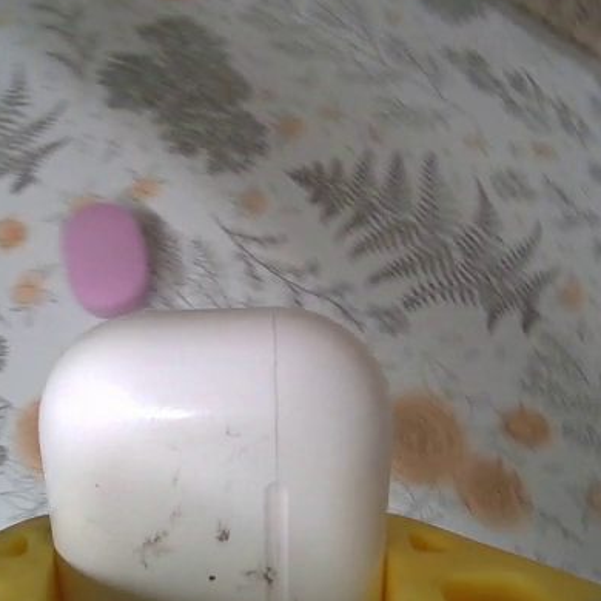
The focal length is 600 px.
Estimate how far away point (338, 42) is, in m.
0.391
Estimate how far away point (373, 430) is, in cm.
6.8
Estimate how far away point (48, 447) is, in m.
0.073
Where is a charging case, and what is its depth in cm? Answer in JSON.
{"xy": [214, 439], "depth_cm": 6.6}
